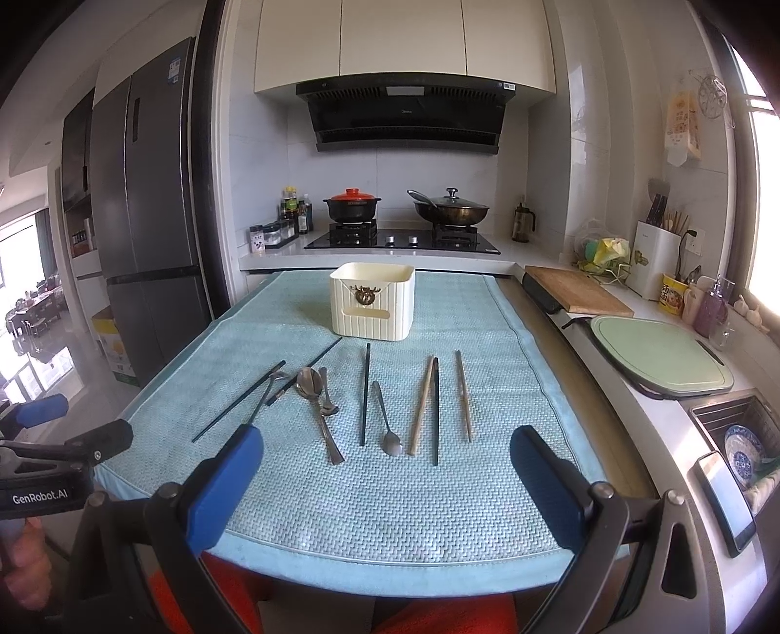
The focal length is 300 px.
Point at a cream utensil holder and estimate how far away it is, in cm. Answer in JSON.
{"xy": [372, 298], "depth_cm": 57.0}
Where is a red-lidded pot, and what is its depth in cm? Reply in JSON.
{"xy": [353, 206], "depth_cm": 114.8}
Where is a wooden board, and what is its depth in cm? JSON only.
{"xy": [575, 291], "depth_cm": 65.7}
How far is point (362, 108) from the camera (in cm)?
105.1
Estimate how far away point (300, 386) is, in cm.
46.4
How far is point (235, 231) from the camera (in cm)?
99.9
